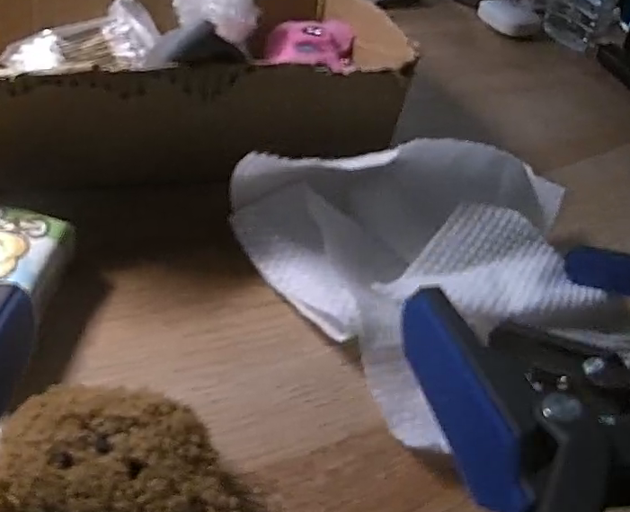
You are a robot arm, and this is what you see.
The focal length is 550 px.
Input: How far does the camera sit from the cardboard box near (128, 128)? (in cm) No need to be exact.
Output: The distance between the lens and the cardboard box near (128, 128) is 22 cm.
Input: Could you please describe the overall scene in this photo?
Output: A crumpled white paper towel lies on a wood-grain surface, with an open box holding assorted items behind it. A fuzzy brown object and part of a colorful item are on the left. Blue and black gripper parts reach in from the right.
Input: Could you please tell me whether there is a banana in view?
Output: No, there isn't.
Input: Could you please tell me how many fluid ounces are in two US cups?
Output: 16 US fluid ounces.
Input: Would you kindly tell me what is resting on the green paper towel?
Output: The paper towel is white rather than green, and nothing is clearly resting on it.
